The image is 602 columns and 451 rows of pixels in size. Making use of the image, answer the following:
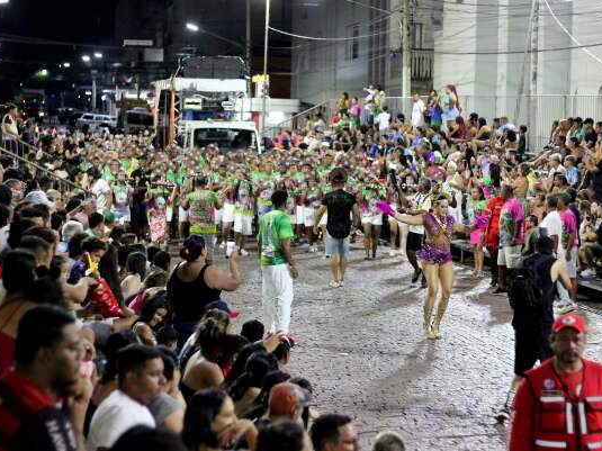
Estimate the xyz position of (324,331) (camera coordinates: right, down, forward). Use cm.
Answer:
(30, 133, 1444)

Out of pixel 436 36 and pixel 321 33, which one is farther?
pixel 321 33

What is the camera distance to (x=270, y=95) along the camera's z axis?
2391 inches

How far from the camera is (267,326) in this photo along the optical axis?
45.4 ft

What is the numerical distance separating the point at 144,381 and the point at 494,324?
1017cm

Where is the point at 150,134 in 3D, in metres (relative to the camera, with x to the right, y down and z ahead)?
(-5.49, -3.32, 41.85)

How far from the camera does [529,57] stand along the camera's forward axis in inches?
1271

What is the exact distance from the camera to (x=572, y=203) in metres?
17.6

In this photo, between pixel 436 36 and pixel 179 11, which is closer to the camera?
pixel 436 36

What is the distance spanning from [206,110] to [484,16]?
9397mm

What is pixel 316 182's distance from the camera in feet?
78.6

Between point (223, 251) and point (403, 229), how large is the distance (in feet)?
12.8

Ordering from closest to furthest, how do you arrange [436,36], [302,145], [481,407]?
[481,407], [302,145], [436,36]

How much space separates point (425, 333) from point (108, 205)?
8.73 m

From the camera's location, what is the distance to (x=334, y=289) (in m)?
18.0

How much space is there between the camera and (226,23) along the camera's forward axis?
64.0 metres

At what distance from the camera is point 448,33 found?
3707 cm

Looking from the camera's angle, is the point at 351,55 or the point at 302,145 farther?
the point at 351,55

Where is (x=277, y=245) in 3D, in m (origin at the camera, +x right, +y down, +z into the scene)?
(-0.28, 0.24, 13.47)

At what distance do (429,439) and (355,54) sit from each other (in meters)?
39.5

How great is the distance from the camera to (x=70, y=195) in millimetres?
19508

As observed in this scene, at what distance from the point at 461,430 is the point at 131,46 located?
6972 cm

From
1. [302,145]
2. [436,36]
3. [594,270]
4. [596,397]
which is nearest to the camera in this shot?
[596,397]
